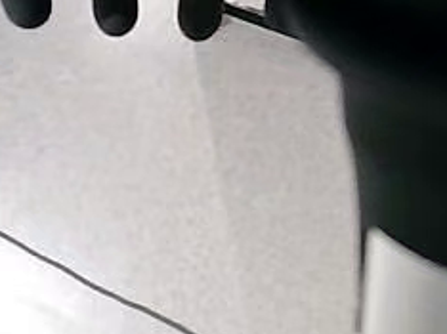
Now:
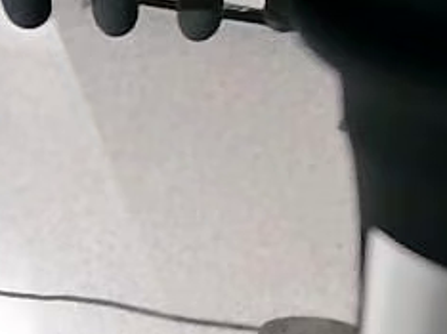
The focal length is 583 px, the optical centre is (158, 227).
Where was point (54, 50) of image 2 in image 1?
[190, 59]
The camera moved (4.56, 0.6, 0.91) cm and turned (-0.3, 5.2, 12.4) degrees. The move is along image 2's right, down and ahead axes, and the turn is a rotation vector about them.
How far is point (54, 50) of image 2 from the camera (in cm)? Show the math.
Match in image 1: (190, 59)
Lens distortion: small
Corrected for the turn = (190, 59) rotated by (0.3, -5.2, -12.4) degrees = (100, 58)
Parallax in x = 100 - 54 = 46 px
Pixels from centre = 100 - 158 = -58 px
Depth = (focal length · move right - pixels from centre · move ahead) / parallax = (583 · 4.56 - (-58) · 0.91) / 46 = (2658.48 - (-52.78)) / 46 = 2711.26 / 46 = 58.9 cm
